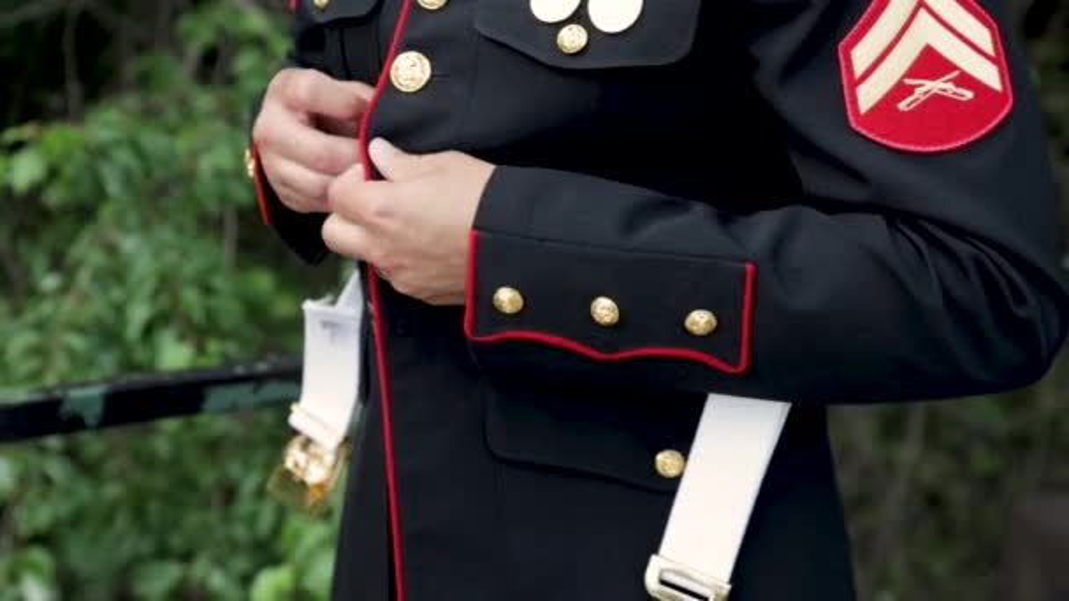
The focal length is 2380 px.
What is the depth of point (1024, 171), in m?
1.281
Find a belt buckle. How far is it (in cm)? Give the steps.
Pixel: (306, 475)
Edge pixels: (285, 505), (343, 443)
Span in pixels = √((343 − 285)² + (505 − 443)²) = 85 px
Actual span ≈ 5.8 cm
Distance = focal length × actual span / span in pixels = 2380 × 5.8 / 85 = 162.4 cm
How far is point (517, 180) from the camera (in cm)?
131.5
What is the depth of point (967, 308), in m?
1.262
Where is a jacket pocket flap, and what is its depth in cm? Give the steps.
Pixel: (589, 429)
Edge pixels: (486, 419), (691, 438)
Span in pixels = √((691 − 486)² + (438 − 419)²) = 206 px
Actual span ≈ 11.9 cm
Distance = focal length × actual span / span in pixels = 2380 × 11.9 / 206 = 137.5 cm
